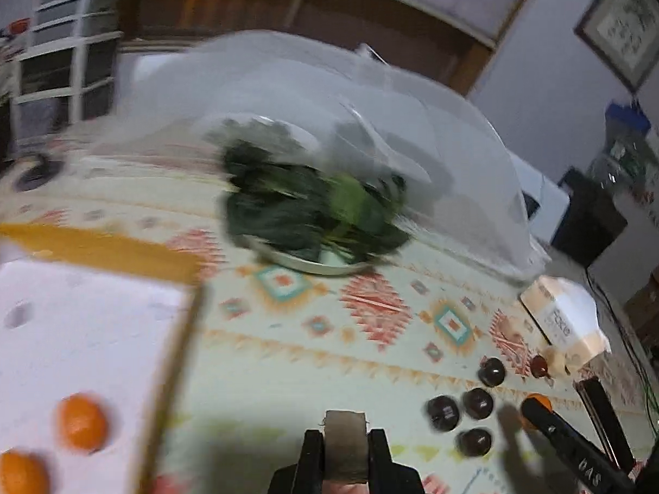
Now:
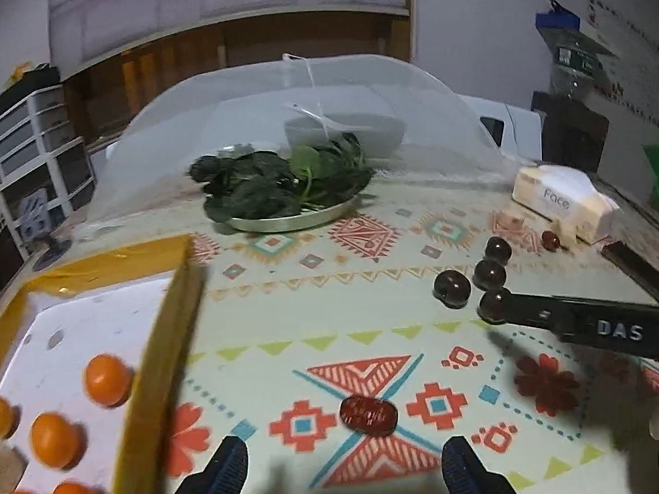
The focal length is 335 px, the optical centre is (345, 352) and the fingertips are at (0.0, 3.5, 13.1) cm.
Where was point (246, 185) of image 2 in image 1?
[278, 210]
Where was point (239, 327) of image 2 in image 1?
[229, 395]
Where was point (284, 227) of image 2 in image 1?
[299, 266]
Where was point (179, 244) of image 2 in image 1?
[184, 261]
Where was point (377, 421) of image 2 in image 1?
out of view
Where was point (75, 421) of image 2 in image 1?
[42, 456]
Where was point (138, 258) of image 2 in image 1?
[137, 253]
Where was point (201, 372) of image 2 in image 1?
[186, 441]
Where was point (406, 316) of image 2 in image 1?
[393, 431]
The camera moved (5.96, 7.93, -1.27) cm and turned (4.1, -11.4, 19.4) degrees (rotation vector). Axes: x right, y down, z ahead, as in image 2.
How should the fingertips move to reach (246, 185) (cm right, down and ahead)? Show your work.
Same point in image 1: (278, 210)
Lens distortion: too large to triangulate
Depth by eye ≈ 28.5 cm
Right of the camera ≈ -9.6 cm
Down from the camera ≈ -16.3 cm
Offset = (right, down, depth) − fingertips = (-9.6, -16.3, 28.5) − (0.0, 3.5, 13.1) = (-9.6, -19.8, 15.4) cm
Would the fingertips close on that exact spot? no
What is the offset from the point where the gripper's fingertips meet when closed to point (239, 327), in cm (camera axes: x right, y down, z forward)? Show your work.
Same point in image 1: (229, 395)
Lens distortion: small
With the camera's turn undone = (229, 395) rotated by (-4.1, 11.4, -19.4) degrees = (321, 441)
Shift in y = 441 − 327 = 114 px
Pixels from centre = 441 − 352 = 89 px
Depth = (focal length × move down − pixels from centre × move ahead) ÷ shift = (335 × 7.93 − 89 × (-1.27)) ÷ 114 = (2656.55 − (-113.03)) ÷ 114 = 2769.58 ÷ 114 = 24.3 cm
Right of the camera ≈ -8.0 cm
Down from the camera ≈ -1.9 cm
Offset = (right, down, depth) − fingertips = (-8.0, -1.9, 24.3) − (0.0, 3.5, 13.1) = (-8.0, -5.4, 11.2) cm
Would the fingertips close on that exact spot? no
